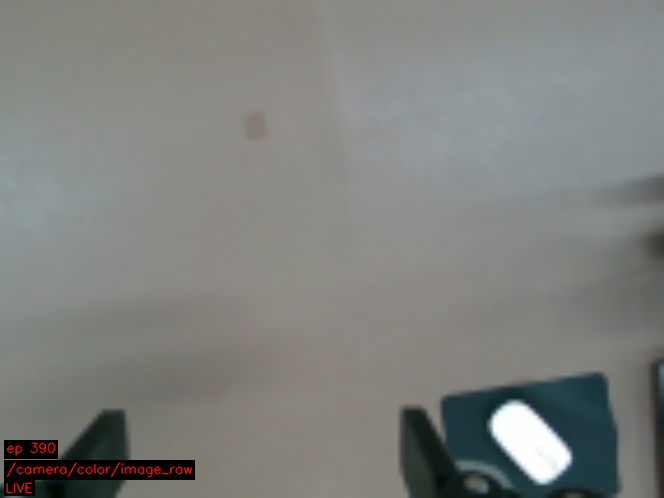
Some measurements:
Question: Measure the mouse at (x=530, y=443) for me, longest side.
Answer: 4.1in

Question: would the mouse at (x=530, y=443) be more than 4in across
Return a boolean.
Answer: false

